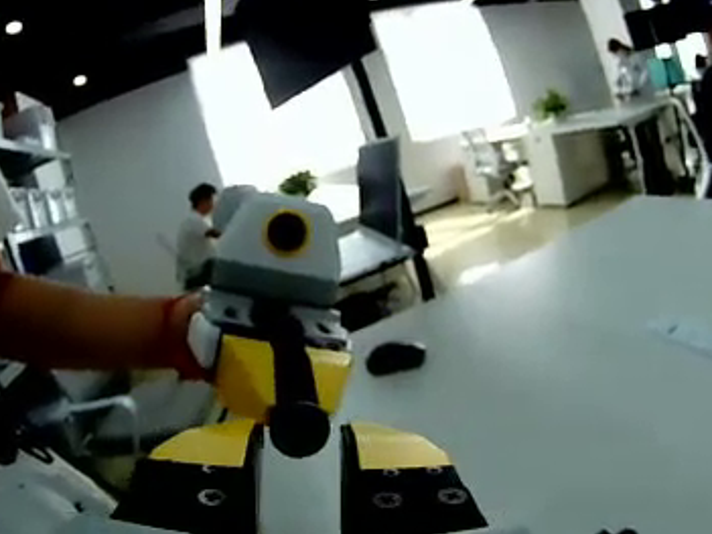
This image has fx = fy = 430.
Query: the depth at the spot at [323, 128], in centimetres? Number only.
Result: 428.1
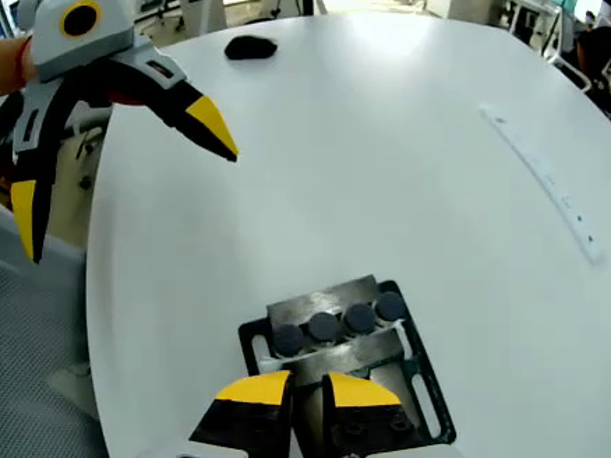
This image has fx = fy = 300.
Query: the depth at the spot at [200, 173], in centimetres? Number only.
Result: 31.7
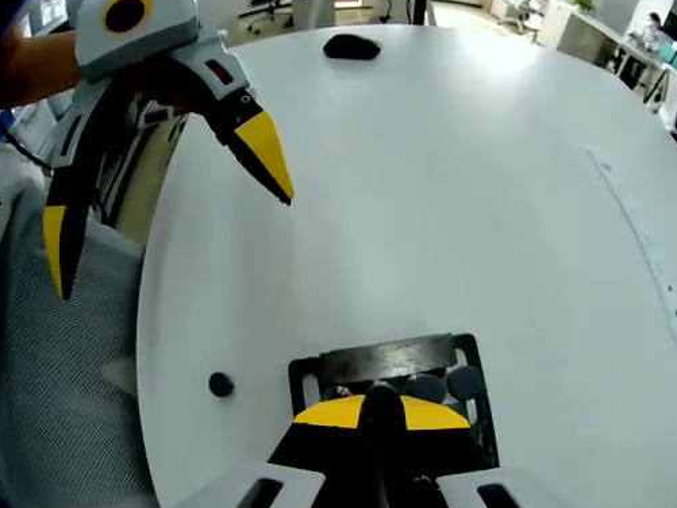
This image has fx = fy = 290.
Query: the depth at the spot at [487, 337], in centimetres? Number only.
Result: 19.3
